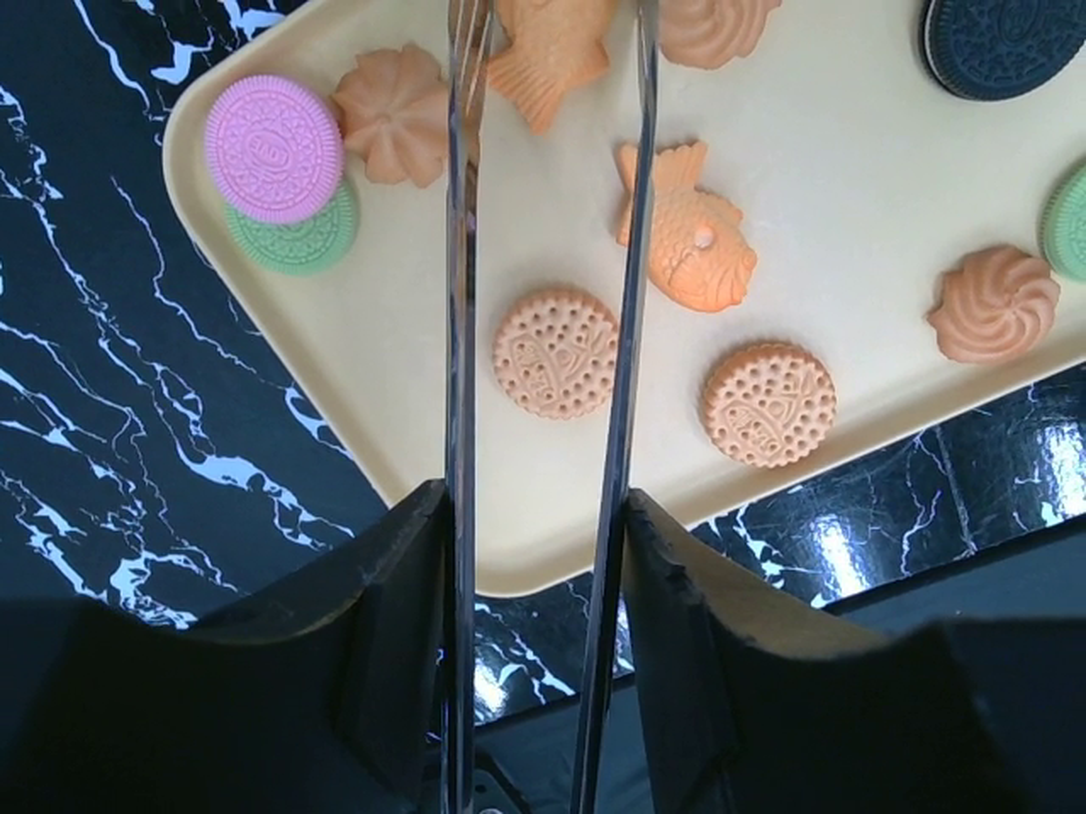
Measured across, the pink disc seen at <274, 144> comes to four centimetres.
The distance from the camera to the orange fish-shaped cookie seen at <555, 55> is twenty centimetres.
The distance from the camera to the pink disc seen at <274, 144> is twenty-one centimetres.
